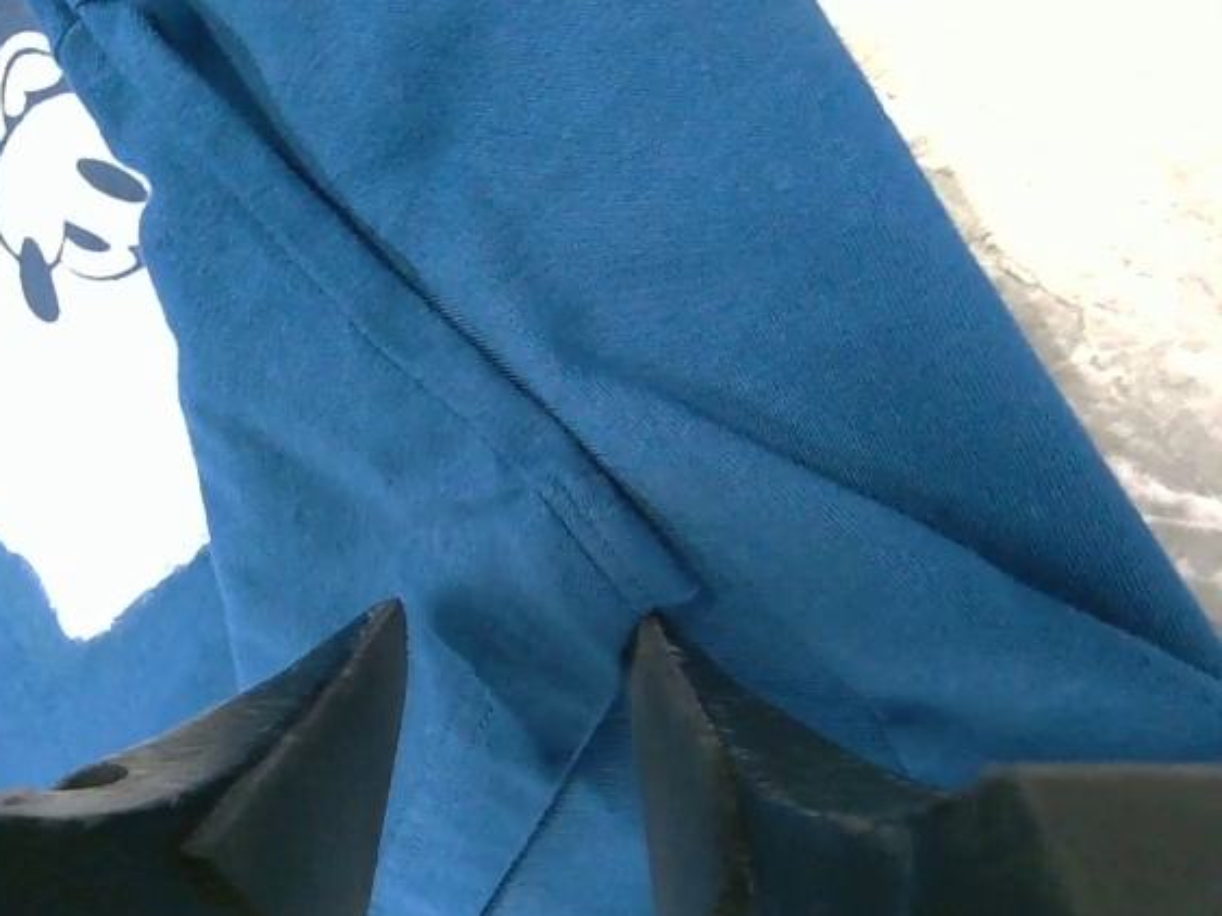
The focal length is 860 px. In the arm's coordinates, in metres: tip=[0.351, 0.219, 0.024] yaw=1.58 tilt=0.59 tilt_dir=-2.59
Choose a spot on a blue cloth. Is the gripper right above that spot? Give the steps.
Blue cloth: at (582, 315)
Spot straight below the gripper: (519, 617)
Offset right in the picture ~ 0.010 m
Offset up in the picture ~ 0.052 m
Picture right, in the arm's axes = (cos(yaw), sin(yaw)) = (cos(1.58), sin(1.58)) = (-0.009, 1.000)
Picture up, in the arm's axes = (-sin(yaw), cos(yaw)) = (-1.000, -0.009)
Move = offset right * picture right + offset up * picture up = 0.010 * (-0.009, 1.000) + 0.052 * (-1.000, -0.009) = (-0.052, 0.010) m
Goal = tip + move = (0.351, 0.219) + (-0.052, 0.010) = (0.299, 0.229) m
Length of the move = sqrt((-0.052)**2 + 0.010**2) = 0.053 m
Lined up (within 0.02 m)? 0.053 >= 0.02, so no
